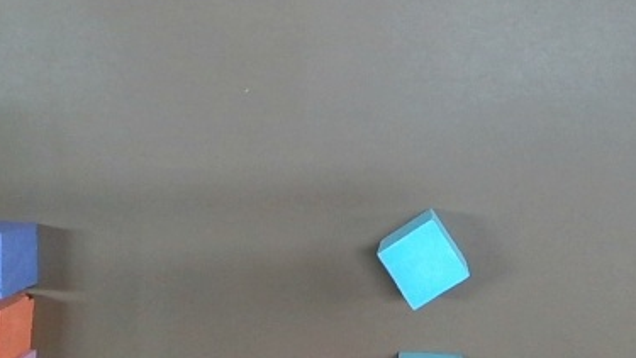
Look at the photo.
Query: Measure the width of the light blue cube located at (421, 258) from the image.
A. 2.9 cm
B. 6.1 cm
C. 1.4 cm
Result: B
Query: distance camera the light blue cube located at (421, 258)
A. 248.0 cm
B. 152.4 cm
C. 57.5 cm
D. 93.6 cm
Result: C
